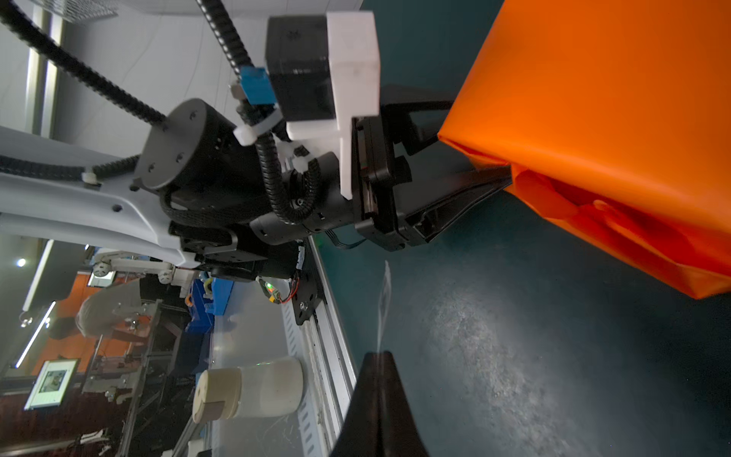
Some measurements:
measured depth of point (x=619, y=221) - 4.2 inches
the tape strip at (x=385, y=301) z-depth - 10.4 inches
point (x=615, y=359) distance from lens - 5.3 inches
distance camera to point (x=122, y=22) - 16.9 inches
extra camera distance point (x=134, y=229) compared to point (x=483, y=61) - 3.0 inches
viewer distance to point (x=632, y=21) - 4.0 inches
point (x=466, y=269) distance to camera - 8.3 inches
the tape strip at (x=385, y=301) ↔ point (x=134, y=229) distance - 9.3 inches
